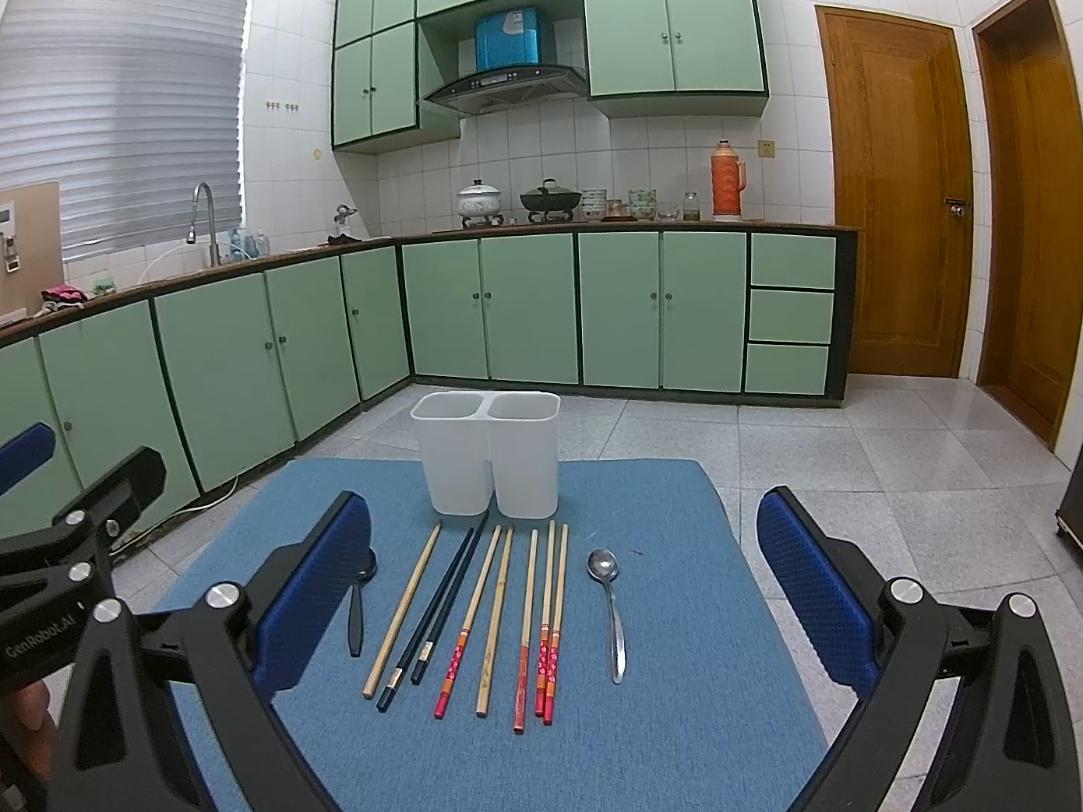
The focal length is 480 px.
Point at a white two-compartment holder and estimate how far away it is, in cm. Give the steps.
Position in the image: (479, 441)
Endpoints: (420, 453), (557, 455)
Span in pixels = sqrt((557 - 420)**2 + (455 - 453)**2) = 137 px
Real span ~ 14.0 cm
Distance from the camera = focal length * real span / span in pixels = 480 * 14.0 / 137 = 49.1 cm
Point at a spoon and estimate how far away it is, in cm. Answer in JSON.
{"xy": [601, 564], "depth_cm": 40.2}
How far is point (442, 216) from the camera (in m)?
2.74
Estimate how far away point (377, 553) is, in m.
0.43
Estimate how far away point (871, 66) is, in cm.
177.4
